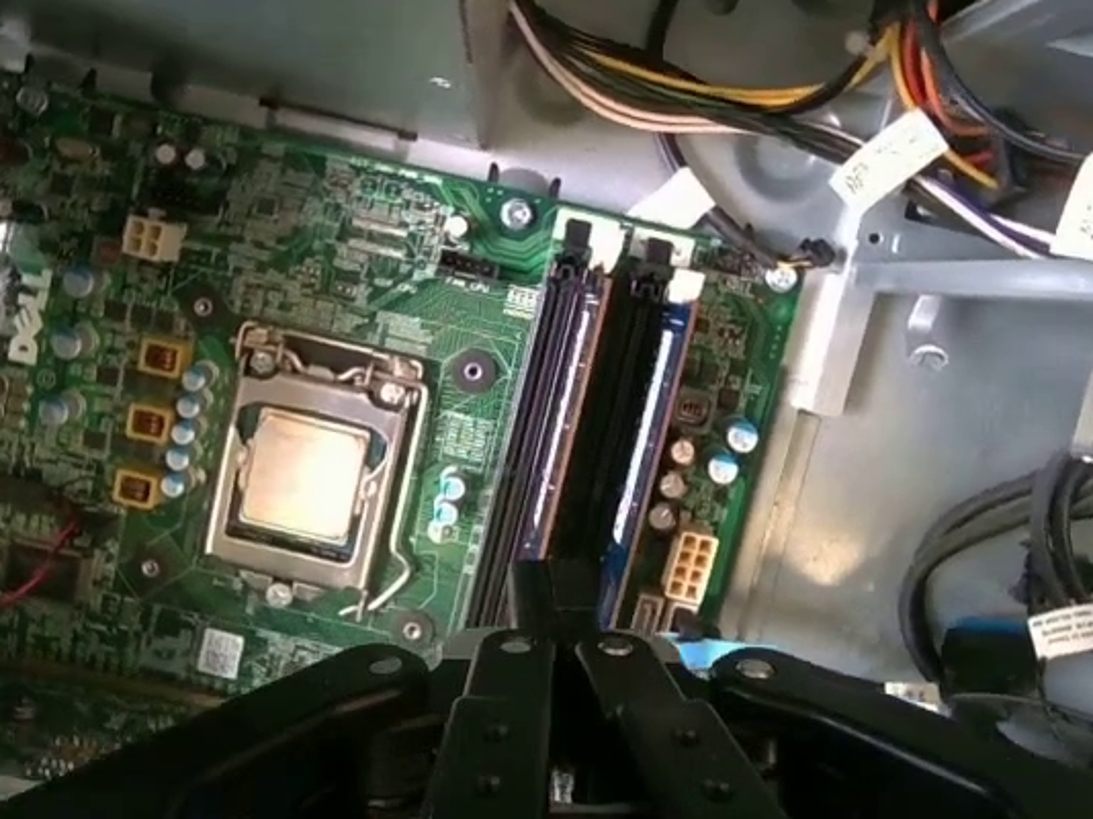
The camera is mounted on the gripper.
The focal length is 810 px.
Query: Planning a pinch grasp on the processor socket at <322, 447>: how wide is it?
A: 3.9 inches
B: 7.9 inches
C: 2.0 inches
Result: C
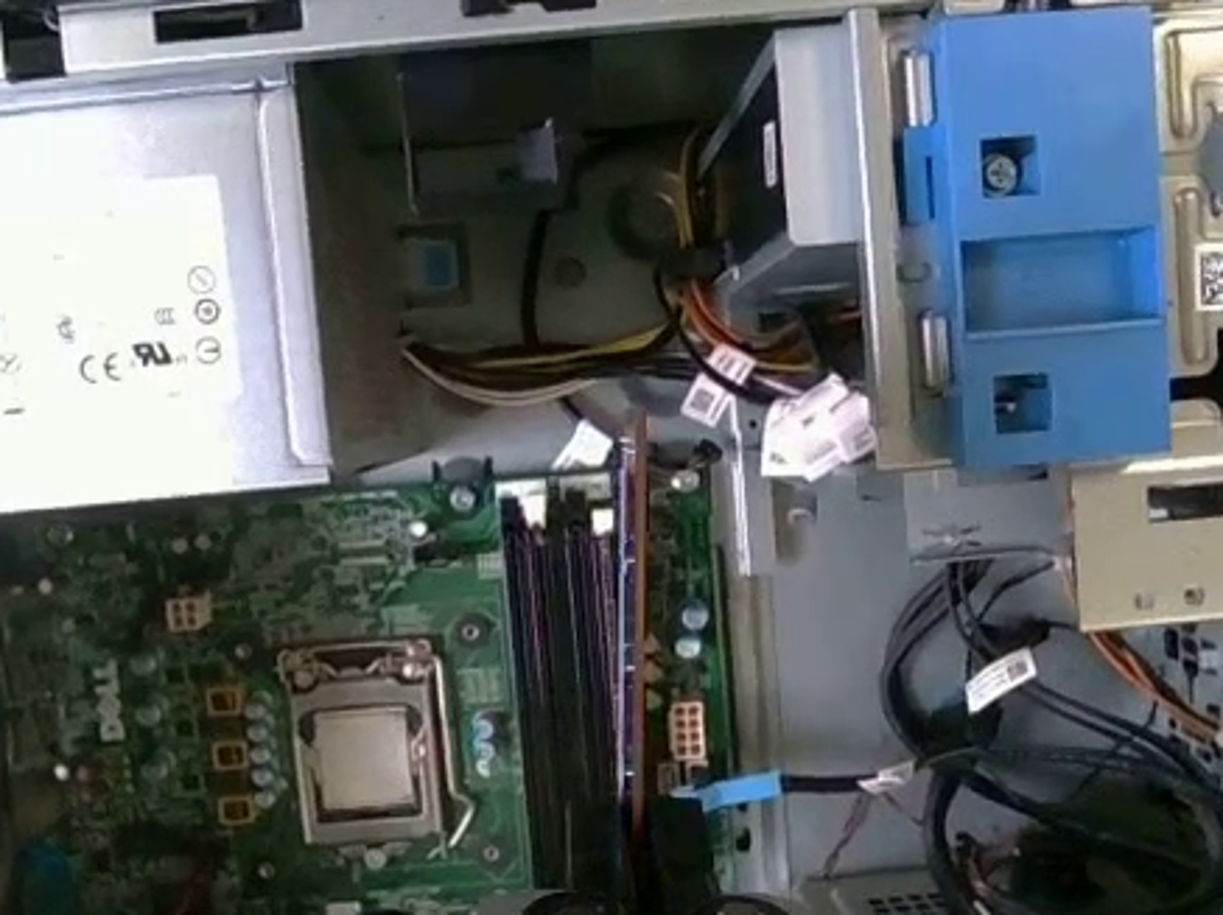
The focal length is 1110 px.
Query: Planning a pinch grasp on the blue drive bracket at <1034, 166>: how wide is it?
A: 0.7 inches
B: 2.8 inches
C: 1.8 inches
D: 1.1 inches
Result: C
